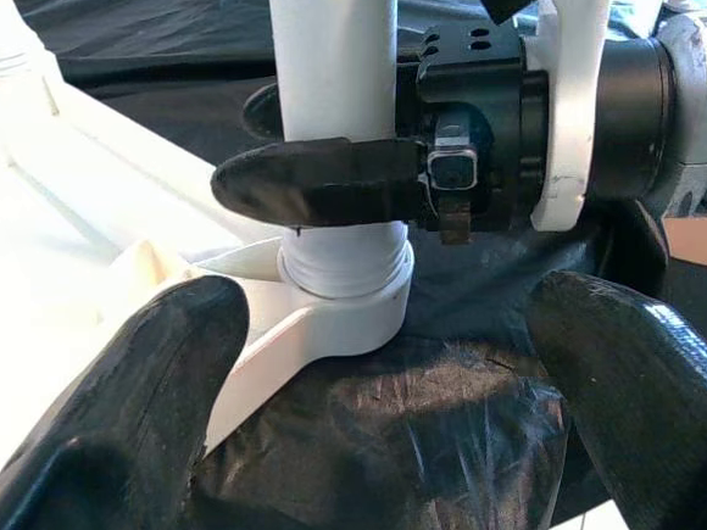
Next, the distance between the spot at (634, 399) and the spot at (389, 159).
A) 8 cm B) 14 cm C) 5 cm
A
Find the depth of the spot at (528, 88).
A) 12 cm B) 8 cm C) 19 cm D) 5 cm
A
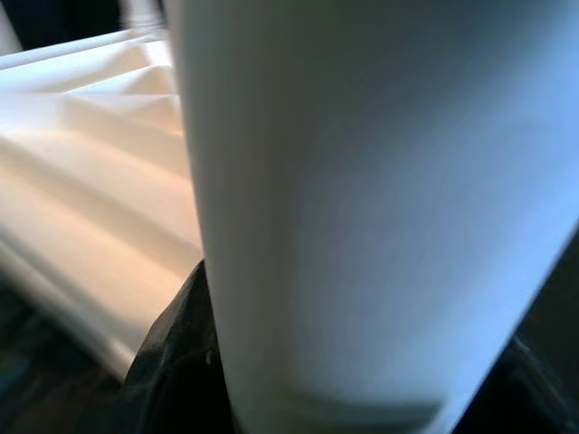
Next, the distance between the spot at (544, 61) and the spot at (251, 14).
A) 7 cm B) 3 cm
B
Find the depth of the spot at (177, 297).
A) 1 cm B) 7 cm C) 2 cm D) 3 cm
B
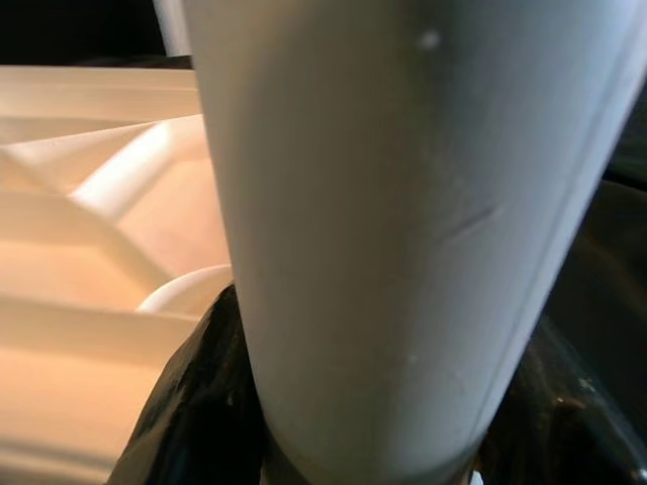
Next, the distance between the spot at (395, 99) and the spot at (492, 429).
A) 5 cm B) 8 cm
A
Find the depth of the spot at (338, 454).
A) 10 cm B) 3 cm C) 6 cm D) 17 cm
C
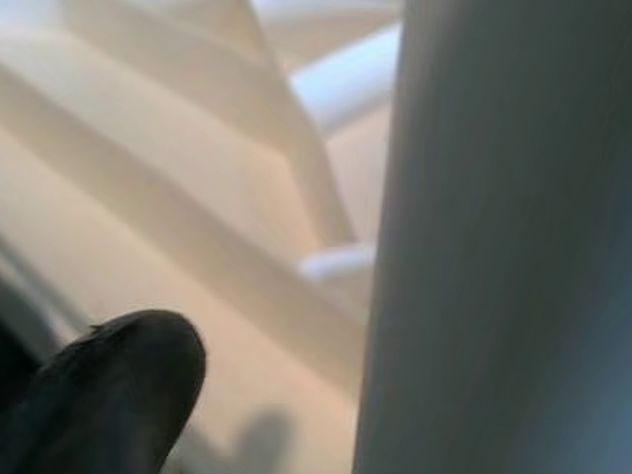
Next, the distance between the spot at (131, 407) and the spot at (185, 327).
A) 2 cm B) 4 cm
A
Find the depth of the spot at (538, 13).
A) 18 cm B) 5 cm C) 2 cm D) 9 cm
B
